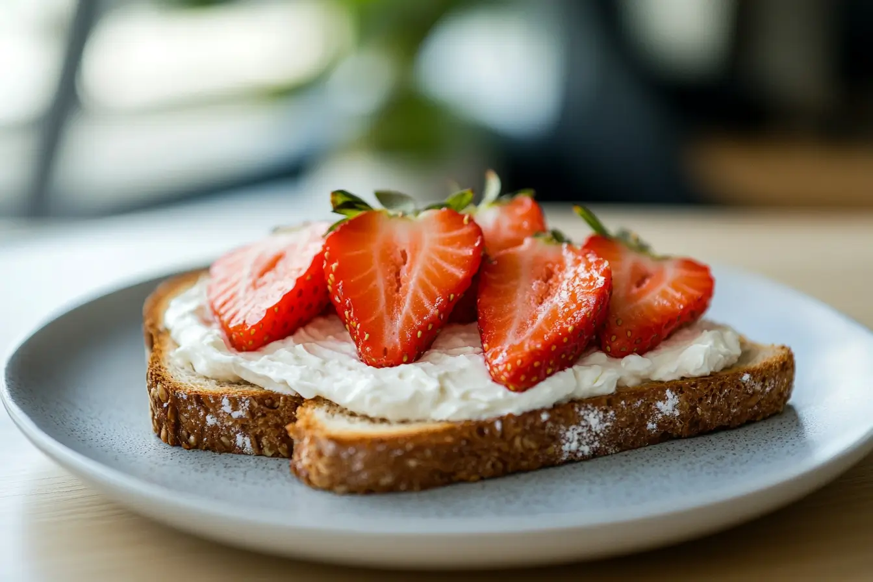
**Can you tell how far the strawberry at (398, 272) is from the camera? Give it in centimeters. No need to be exact.**
27 cm.

**The strawberry at (398, 272) from the point at (803, 376), distance? Give it in centimeters. No need to be exact.**
9 cm.

**Would you say the point at (521, 208) is behind the point at (377, 394), depth-wise, from the camera's view?**
Yep.

**what is distance of the point at (128, 326) to the camera
Give it in centimeters. No need to be exact.**
33 cm.

**Range to the point at (803, 376)? Give it in centimeters. No need to be exact.**
29 cm.

